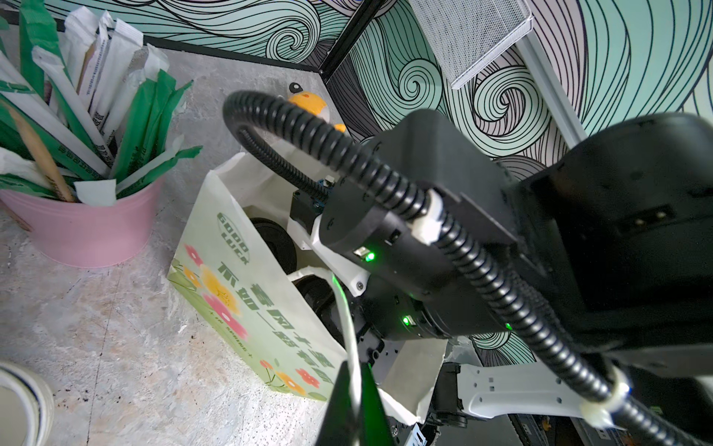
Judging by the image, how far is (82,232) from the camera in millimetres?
214

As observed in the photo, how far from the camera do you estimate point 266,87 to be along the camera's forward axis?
564mm

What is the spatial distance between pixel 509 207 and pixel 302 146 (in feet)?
0.263

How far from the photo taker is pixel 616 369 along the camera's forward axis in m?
0.080

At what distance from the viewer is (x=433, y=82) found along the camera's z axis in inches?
24.08

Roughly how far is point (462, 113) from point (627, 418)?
63.0 cm

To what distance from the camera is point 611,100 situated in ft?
1.475

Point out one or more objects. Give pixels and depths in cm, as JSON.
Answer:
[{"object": "pink cup", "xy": [88, 231], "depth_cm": 21.5}]

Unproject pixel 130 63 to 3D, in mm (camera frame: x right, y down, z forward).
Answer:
(-169, -119, 191)

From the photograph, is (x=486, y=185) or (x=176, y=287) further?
(x=176, y=287)

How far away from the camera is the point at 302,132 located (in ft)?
0.234

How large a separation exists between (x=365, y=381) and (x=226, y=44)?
68.0 centimetres

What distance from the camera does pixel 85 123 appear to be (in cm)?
20.0

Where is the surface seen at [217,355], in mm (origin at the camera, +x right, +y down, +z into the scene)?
(-179, 157, 334)

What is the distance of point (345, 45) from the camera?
2.295 feet

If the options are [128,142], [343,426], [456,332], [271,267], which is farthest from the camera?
[128,142]

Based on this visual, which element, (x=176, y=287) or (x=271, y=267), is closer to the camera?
(x=271, y=267)

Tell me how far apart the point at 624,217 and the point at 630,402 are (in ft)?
0.187
